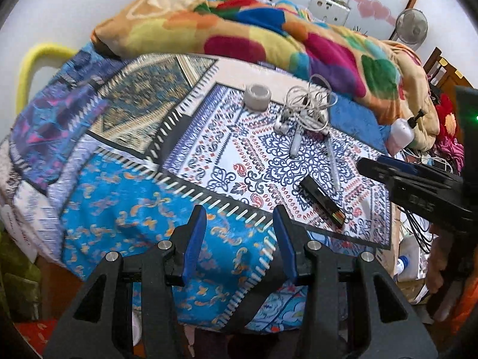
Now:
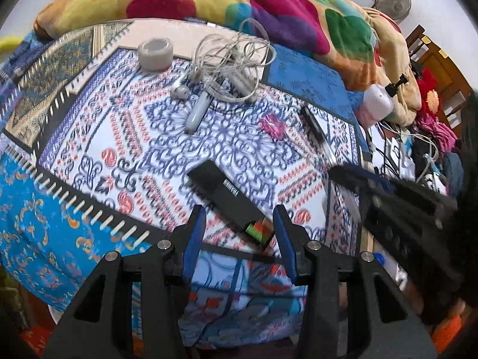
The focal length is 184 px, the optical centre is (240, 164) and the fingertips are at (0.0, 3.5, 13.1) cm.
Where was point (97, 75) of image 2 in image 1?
[207, 104]
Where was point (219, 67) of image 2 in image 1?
[303, 112]
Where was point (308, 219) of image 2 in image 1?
[361, 214]
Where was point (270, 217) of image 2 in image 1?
[342, 211]
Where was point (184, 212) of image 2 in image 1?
[296, 206]
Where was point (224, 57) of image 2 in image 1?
[302, 102]
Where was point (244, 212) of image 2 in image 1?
[331, 206]
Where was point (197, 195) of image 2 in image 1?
[302, 196]
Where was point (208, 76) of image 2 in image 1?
[298, 119]
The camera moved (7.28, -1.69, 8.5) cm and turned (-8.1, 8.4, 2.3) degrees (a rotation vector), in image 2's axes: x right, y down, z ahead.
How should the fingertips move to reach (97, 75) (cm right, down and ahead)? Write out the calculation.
In image 1: (207, 104)
Lens distortion: too large to triangulate
Depth by eye ≈ 14.1 cm
Right of the camera ≈ -15.9 cm
Down from the camera ≈ -9.9 cm
From the fingertips = (right, down, depth) − fingertips = (-15.9, -9.9, 14.1) − (0.0, 3.5, 13.1) = (-15.9, -13.4, 1.0) cm
Between the fingers? no
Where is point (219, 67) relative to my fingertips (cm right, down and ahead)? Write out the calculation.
In image 1: (303, 112)
Lens distortion: too large to triangulate
Depth by eye ≈ 16.8 cm
Right of the camera ≈ -2.2 cm
Down from the camera ≈ -9.8 cm
From the fingertips = (right, down, depth) − fingertips = (-2.2, -9.8, 16.8) − (0.0, 3.5, 13.1) = (-2.2, -13.3, 3.7) cm
Between the fingers? no
